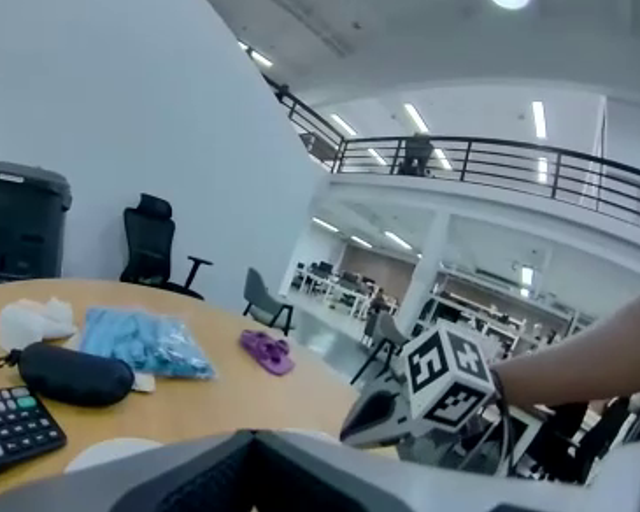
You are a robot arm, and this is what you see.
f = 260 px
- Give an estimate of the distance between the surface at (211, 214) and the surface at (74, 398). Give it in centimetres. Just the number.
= 233.3
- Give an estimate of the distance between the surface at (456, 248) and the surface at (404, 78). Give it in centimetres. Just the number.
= 293.9
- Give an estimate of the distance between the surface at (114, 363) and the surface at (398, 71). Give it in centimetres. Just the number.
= 530.8
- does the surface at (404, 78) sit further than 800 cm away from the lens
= no
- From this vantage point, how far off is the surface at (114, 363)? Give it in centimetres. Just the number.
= 26.4
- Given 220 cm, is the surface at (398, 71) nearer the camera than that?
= no
